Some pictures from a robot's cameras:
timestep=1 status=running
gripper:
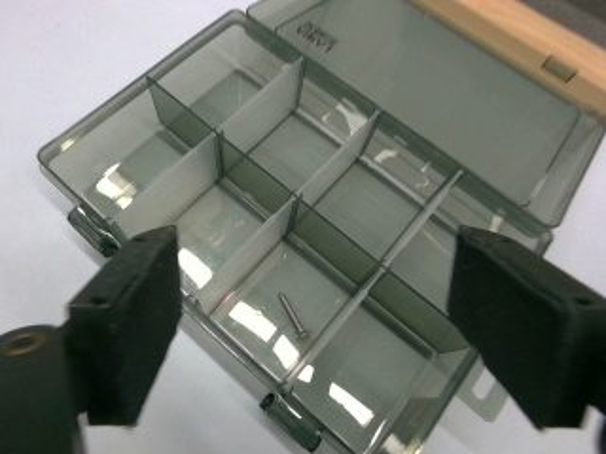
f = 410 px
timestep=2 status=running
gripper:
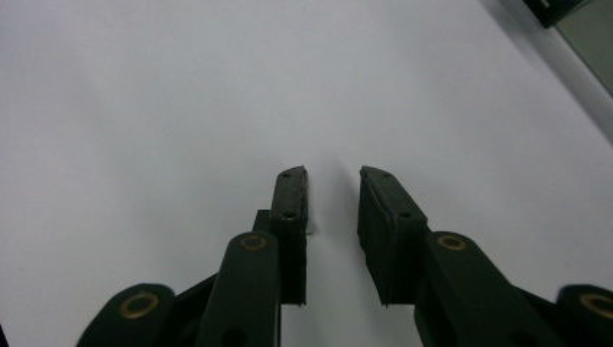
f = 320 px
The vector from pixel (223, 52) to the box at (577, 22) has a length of 139 mm.
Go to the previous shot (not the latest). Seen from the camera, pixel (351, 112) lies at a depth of 246 mm.
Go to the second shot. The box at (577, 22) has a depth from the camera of 117 mm.
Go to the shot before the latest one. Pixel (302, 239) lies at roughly 209 mm from the camera.
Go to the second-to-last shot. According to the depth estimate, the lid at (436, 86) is 261 mm from the camera.
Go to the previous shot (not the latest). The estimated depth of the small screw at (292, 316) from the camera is 196 mm.
